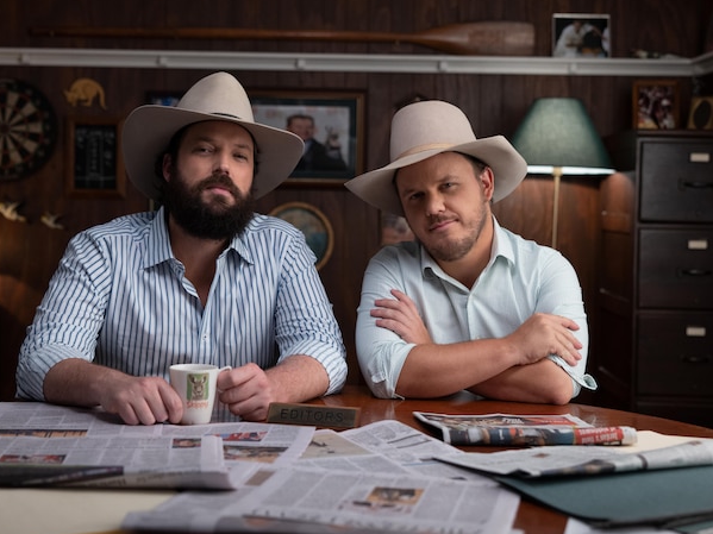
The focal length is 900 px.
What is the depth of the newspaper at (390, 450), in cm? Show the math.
Edge pixels: (314, 465), (489, 480)
True size: about 26.7 cm
Size in pixels = sqrt((489 - 314)^2 + (480 - 465)^2) = 176 px
Depth = focal length * true size / size in pixels = 900 * 26.7 / 176 = 136.5 cm
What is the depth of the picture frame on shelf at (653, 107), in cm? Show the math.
Edge pixels: (655, 78), (655, 130)
True size: about 26.9 cm
Size in pixels = 130 - 78 = 52 px
Depth = focal length * true size / size in pixels = 900 * 26.9 / 52 = 465.6 cm
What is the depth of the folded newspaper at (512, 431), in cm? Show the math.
Edge pixels: (425, 425), (636, 430)
True size: about 33.8 cm
Size in pixels = sqrt((636 - 425)^2 + (430 - 425)^2) = 211 px
Depth = focal length * true size / size in pixels = 900 * 33.8 / 211 = 144.2 cm
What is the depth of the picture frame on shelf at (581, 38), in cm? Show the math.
Edge pixels: (552, 35), (611, 35)
True size: about 31.2 cm
Size in pixels = 611 - 552 = 59 px
Depth = focal length * true size / size in pixels = 900 * 31.2 / 59 = 475.9 cm
